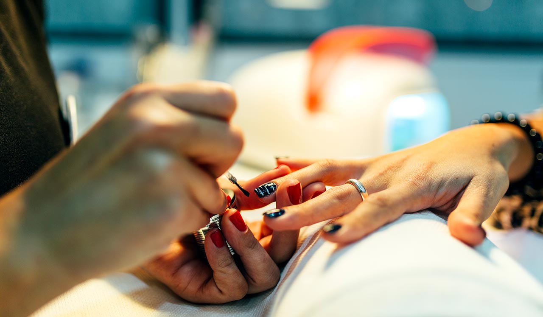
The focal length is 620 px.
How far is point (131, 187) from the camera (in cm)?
24.0
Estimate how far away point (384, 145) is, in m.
0.583
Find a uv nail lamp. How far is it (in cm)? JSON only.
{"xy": [341, 96], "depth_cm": 60.1}
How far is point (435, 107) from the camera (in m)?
0.642
